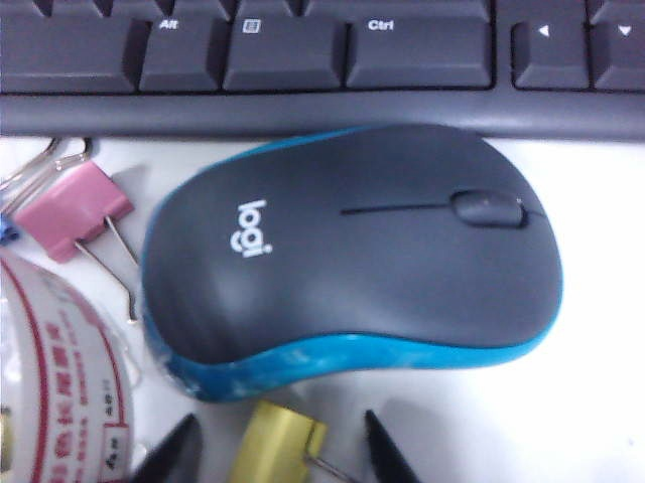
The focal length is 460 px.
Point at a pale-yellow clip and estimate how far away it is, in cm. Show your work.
Position in the image: (277, 443)
Endpoints: (243, 439), (306, 464)
Size in pixels = sqrt((306 - 243)^2 + (464 - 439)^2) = 68 px
Physical size: about 1.5 cm
Distance = focal length * physical size / size in pixels = 460 * 1.5 / 68 = 10.1 cm
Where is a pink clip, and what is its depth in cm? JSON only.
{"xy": [74, 211], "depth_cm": 12.8}
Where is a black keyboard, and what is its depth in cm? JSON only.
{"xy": [303, 60], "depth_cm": 12.3}
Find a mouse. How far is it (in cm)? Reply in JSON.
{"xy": [353, 262], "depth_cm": 8.5}
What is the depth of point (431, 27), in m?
0.122
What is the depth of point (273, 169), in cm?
9.4
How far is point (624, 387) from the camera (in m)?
0.106
